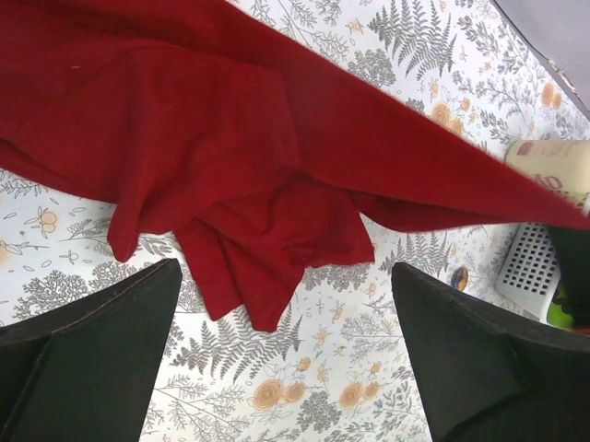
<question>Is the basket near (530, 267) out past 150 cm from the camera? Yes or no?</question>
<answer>no</answer>
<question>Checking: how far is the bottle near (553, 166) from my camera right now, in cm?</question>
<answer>53.5 cm</answer>
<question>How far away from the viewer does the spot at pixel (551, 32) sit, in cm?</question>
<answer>56.6 cm</answer>
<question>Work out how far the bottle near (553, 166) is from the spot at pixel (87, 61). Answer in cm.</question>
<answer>61.0 cm</answer>
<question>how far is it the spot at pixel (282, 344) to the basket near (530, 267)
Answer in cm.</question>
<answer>46.1 cm</answer>
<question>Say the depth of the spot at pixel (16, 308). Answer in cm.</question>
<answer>28.4 cm</answer>
